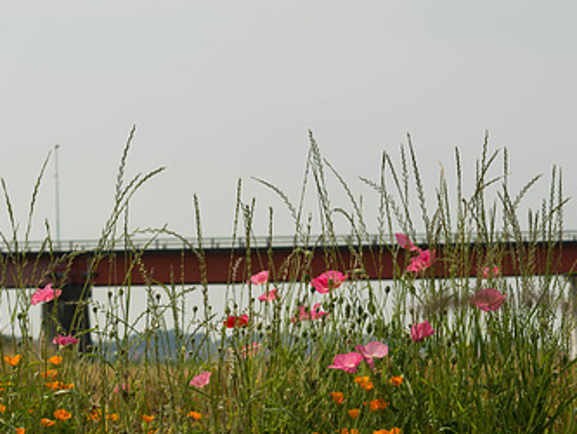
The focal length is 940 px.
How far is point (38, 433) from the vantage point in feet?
8.27

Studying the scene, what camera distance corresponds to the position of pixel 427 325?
9.70 ft

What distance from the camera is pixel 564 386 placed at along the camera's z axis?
2.92 m

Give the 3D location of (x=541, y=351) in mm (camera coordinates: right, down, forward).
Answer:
(778, 415, 2913)

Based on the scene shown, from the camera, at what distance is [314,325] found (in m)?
3.19

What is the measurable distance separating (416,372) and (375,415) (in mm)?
190

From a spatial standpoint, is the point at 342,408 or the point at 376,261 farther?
the point at 376,261

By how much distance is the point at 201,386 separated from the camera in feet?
10.1

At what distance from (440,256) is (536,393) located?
667 millimetres

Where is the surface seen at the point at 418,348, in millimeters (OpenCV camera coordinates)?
(413, 418, 2994)

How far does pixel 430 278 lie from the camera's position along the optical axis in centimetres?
315

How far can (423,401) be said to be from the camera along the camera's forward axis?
2.79m

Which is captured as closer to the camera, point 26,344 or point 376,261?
point 26,344

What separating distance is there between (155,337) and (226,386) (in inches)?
11.8

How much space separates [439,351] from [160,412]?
873mm

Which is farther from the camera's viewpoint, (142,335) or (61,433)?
(142,335)

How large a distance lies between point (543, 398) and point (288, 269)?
3.29 feet

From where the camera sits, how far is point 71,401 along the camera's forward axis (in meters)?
2.67

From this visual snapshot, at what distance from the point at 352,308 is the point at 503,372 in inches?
22.6

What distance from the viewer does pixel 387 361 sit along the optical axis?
293 centimetres

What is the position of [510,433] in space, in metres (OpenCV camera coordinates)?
(0.63, 0.62, 2.69)
